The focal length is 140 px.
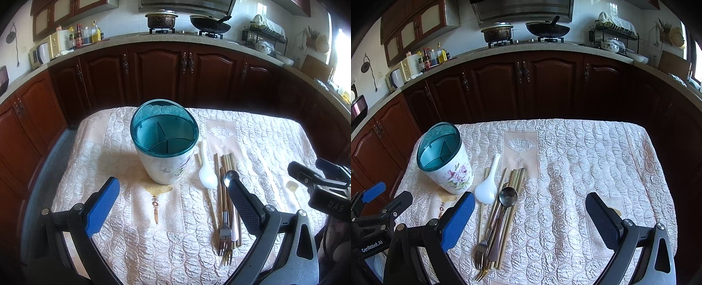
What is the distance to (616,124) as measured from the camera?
356mm

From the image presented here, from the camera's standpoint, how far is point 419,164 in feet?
0.72

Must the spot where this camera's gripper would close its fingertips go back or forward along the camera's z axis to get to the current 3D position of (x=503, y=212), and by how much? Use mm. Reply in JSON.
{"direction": "forward", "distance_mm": 132}

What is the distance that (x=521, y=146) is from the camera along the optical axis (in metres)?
0.38

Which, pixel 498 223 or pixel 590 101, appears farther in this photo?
pixel 590 101

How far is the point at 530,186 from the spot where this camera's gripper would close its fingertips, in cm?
17.5

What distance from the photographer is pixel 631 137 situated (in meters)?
0.33

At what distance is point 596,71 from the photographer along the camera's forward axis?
687 mm

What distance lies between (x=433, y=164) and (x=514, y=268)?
291 millimetres

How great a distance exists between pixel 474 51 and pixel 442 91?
56.9cm

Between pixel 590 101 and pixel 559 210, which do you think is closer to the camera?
pixel 559 210

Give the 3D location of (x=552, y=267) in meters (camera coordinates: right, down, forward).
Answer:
(0.044, 0.199, 0.178)

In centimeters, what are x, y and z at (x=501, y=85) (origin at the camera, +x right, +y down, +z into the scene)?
(-18.3, -48.6, 83.2)

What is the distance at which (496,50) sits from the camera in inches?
24.81

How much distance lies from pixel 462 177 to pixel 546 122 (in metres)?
0.27

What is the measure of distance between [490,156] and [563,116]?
2.563ft

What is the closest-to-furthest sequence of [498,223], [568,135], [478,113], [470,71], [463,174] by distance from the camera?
[498,223] → [463,174] → [568,135] → [470,71] → [478,113]

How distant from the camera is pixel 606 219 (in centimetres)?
7.0

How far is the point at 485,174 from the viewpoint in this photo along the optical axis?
336 millimetres

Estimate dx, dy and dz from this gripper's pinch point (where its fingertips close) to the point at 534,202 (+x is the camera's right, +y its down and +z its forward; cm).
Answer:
(1.3, 6.2, 14.7)

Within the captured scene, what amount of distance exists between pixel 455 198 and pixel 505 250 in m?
0.18

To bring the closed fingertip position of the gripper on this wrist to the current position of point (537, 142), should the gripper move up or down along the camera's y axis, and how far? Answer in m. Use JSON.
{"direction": "up", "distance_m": 0.074}

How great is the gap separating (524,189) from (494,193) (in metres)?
0.07

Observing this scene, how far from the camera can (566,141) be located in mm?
359

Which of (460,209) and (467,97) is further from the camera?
(467,97)

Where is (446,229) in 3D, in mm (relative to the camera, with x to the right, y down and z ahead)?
(-48, 44, 61)

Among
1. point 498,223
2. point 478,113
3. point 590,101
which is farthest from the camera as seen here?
point 478,113
